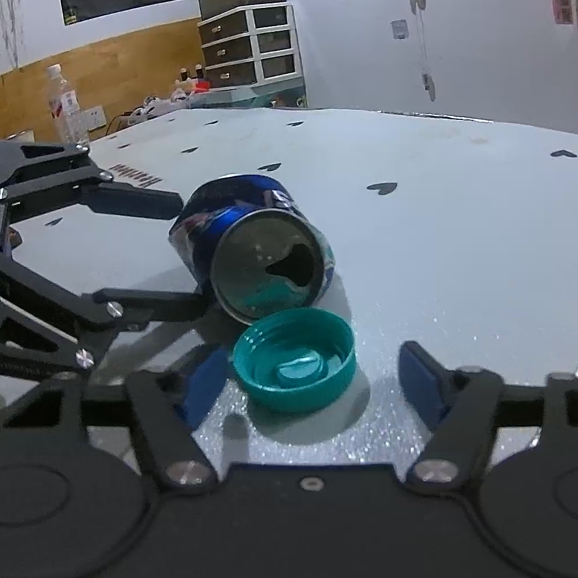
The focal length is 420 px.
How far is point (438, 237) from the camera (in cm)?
25.7
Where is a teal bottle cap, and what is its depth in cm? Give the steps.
Position in the image: (295, 361)
Opposite edges: (289, 310), (299, 413)
Size in the image = √((299 − 289)² + (413 − 310)²) = 103 px
Physical size ≈ 4.1 cm
Depth = focal length × physical size / size in the image = 420 × 4.1 / 103 = 16.7 cm
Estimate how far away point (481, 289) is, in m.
0.202
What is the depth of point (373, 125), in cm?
55.3
